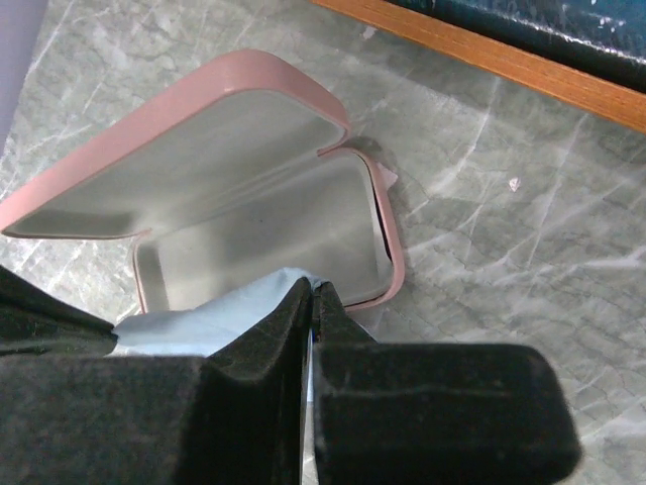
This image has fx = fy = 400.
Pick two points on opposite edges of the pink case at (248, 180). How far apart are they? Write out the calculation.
Real size ≈ 14.8 cm
Endpoints: (29, 182), (381, 179)
Size in pixels = √((381 - 29)² + (182 - 179)²) = 352 px
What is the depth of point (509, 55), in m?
0.12
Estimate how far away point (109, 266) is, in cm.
27.7
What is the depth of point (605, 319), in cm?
13.9
